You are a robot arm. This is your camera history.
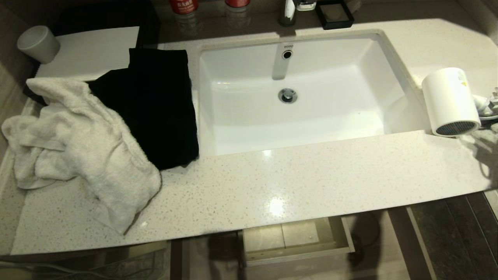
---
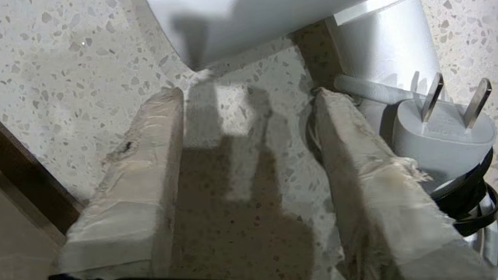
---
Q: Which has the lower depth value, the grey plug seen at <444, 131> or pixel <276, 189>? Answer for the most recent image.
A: The grey plug seen at <444, 131>.
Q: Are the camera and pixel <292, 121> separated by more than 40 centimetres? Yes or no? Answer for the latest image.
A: No.
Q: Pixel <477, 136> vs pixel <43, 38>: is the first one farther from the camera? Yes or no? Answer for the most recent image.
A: No.
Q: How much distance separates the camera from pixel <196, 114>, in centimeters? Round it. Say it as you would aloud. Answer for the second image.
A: Eighteen centimetres.
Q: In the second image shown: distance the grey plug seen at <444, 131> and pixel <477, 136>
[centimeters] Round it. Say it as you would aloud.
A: One centimetre.
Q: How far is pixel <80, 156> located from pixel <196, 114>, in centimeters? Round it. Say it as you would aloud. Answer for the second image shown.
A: Six centimetres.
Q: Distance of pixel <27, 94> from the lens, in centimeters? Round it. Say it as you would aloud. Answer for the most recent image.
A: Seventeen centimetres.
